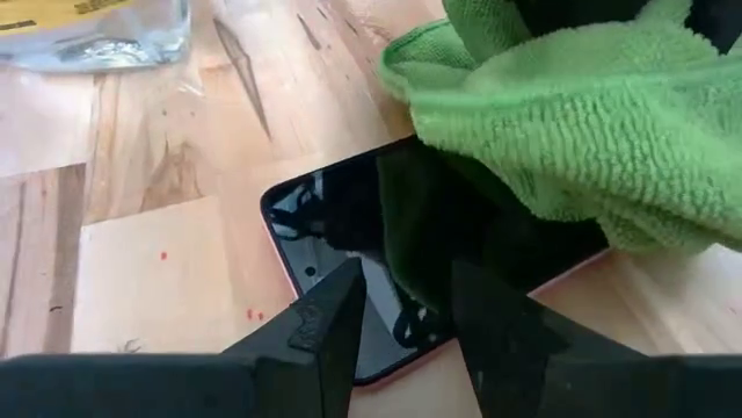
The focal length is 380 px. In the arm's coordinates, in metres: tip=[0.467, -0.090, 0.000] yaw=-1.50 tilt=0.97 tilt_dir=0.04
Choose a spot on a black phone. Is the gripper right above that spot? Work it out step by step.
Black phone: at (394, 251)
Spot straight below the gripper: (407, 283)
Offset right in the picture ≈ -0.004 m
Offset up in the picture ≈ 0.011 m
Picture right, in the arm's axes = (cos(yaw), sin(yaw)) = (cos(-1.50), sin(-1.50)) = (0.071, -0.997)
Picture up, in the arm's axes = (-sin(yaw), cos(yaw)) = (0.997, 0.071)
Move = offset right × picture right + offset up × picture up = -0.004 × (0.071, -0.997) + 0.011 × (0.997, 0.071) = (0.011, 0.005) m
New position = tip + move = (0.467, -0.090) + (0.011, 0.005) = (0.478, -0.085) m
Distance to move = √(0.011² + 0.005²) = 0.012 m
Lined up (within 0.02 m)? 0.012 < 0.02, so yes
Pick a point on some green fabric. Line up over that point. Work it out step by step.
Green fabric: at (580, 128)
Spot straight below the gripper: (407, 283)
Offset right in the picture ≈ 0.033 m
Offset up in the picture ≈ 0.015 m
Picture right, in the arm's axes = (cos(yaw), sin(yaw)) = (cos(-1.50), sin(-1.50)) = (0.071, -0.997)
Picture up, in the arm's axes = (-sin(yaw), cos(yaw)) = (0.997, 0.071)
Move = offset right × picture right + offset up × picture up = 0.033 × (0.071, -0.997) + 0.015 × (0.997, 0.071) = (0.017, -0.032) m
New position = tip + move = (0.467, -0.090) + (0.017, -0.032) = (0.484, -0.122) m
Distance to move = √(0.017² + (-0.032)²) = 0.036 m
Lined up before the move (within 0.02 m)? 0.036 ≥ 0.02, so no
